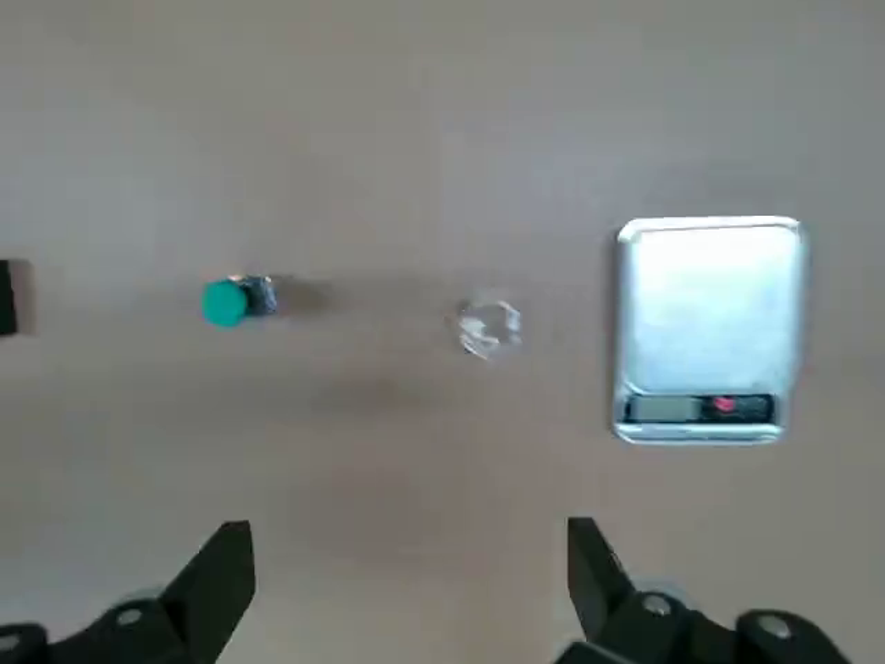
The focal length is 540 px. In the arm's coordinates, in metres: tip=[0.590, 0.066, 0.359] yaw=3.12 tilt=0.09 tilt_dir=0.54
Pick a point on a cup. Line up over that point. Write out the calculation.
Cup: pixel (487, 328)
Going straight down, the gripper lands at: (466, 329)
Gap right in the picture ≈ 0.020 m
Gap up in the picture ≈ 0.001 m
Picture right, in the arm's axes = (cos(yaw), sin(yaw)) = (cos(3.12), sin(3.12)) = (-1.000, 0.022)
Picture up, in the arm's axes = (-sin(yaw), cos(yaw)) = (-0.022, -1.000)
Move = gap right × picture right + gap up × picture up = 0.020 × (-1.000, 0.022) + 0.001 × (-0.022, -1.000) = (-0.020, -0.001) m
Target = tip + move = (0.590, 0.066) + (-0.020, -0.001) = (0.570, 0.065) m
Length of the move = √((-0.020)² + (-0.001)²) = 0.02002 m
Lined up before moving (within 0.02 m)? 0.02002 ≥ 0.02, so no
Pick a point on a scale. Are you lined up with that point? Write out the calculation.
Scale: pixel (708, 328)
Going straight down, the gripper lands at: (466, 329)
Gap right in the picture ≈ 0.210 m
Gap up in the picture ≈ 0.006 m
Picture right, in the arm's axes = (cos(yaw), sin(yaw)) = (cos(3.12), sin(3.12)) = (-1.000, 0.022)
Picture up, in the arm's axes = (-sin(yaw), cos(yaw)) = (-0.022, -1.000)
Move = gap right × picture right + gap up × picture up = 0.210 × (-1.000, 0.022) + 0.006 × (-0.022, -1.000) = (-0.210, -0.001) m
Target = tip + move = (0.590, 0.066) + (-0.210, -0.001) = (0.380, 0.065) m
Length of the move = √((-0.210)² + (-0.001)²) = 0.210 m
Lined up (within 0.02 m)? 0.210 ≥ 0.02, so no
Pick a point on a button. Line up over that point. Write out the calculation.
Button: pixel (231, 303)
Going straight down, the gripper lands at: (466, 329)
Gap right in the picture ≈ -0.188 m
Gap up in the picture ≈ 0.035 m
Picture right, in the arm's axes = (cos(yaw), sin(yaw)) = (cos(3.12), sin(3.12)) = (-1.000, 0.022)
Picture up, in the arm's axes = (-sin(yaw), cos(yaw)) = (-0.022, -1.000)
Move = gap right × picture right + gap up × picture up = -0.188 × (-1.000, 0.022) + 0.035 × (-0.022, -1.000) = (0.187, -0.039) m
Target = tip + move = (0.590, 0.066) + (0.187, -0.039) = (0.777, 0.027) m
Length of the move = √(0.187² + (-0.039)²) = 0.191 m
Lined up before moving (within 0.02 m)? 0.191 ≥ 0.02, so no
